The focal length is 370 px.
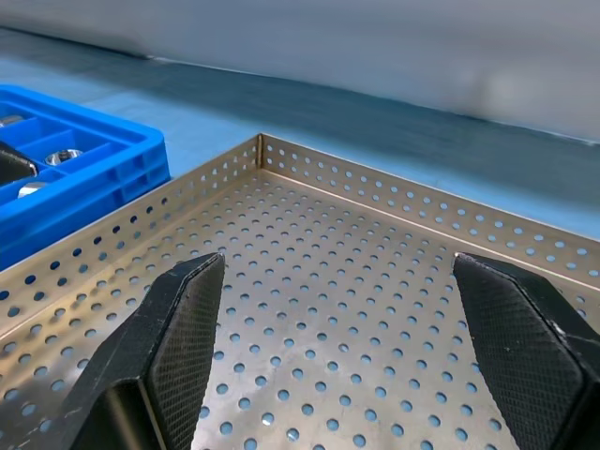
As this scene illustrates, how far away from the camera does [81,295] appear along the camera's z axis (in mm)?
242

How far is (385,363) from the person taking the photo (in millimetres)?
216

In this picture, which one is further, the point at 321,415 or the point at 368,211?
the point at 368,211

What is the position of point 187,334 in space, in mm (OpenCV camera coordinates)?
(-21, 22, 73)

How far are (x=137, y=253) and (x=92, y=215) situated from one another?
1.61 inches

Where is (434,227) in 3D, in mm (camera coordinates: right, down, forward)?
(120, 3, 320)

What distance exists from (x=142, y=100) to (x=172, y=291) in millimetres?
529

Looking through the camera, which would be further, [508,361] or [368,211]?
[368,211]

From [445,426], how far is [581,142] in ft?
1.506

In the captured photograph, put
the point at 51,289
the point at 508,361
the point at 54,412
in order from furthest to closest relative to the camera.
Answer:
the point at 51,289 → the point at 54,412 → the point at 508,361

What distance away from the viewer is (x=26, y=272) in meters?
0.216

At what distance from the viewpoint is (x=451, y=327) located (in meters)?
0.239

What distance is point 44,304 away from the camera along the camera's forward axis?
9.01 inches

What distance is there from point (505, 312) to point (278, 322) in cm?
17.2

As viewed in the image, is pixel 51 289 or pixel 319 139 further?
pixel 319 139

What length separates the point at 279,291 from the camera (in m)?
0.255

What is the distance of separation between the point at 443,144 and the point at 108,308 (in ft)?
1.310

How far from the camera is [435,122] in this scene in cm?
50.6

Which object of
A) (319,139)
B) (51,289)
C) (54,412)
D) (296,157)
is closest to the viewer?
(54,412)

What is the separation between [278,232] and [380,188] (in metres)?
0.100

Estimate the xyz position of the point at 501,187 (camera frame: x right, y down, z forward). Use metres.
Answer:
(0.212, -0.038, 0.380)

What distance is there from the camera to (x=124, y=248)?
27.1 cm

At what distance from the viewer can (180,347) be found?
69mm
